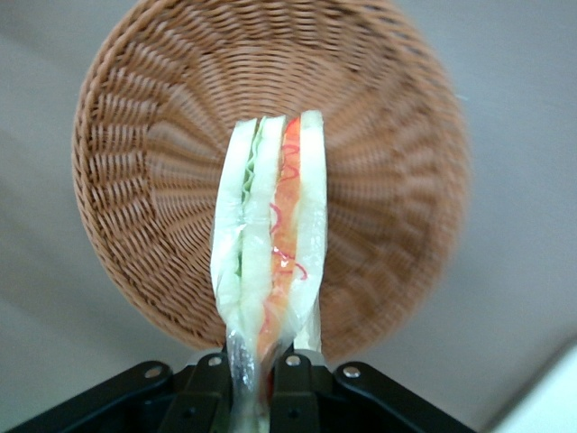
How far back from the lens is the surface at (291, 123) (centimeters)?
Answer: about 17.8 centimeters
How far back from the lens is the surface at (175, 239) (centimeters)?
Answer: about 32.1 centimeters
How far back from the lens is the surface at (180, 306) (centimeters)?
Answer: about 30.7 centimeters
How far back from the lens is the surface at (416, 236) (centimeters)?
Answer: about 25.4 centimeters
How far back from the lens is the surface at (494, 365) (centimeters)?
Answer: about 30.4 centimeters
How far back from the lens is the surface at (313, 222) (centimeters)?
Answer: about 14.8 centimeters
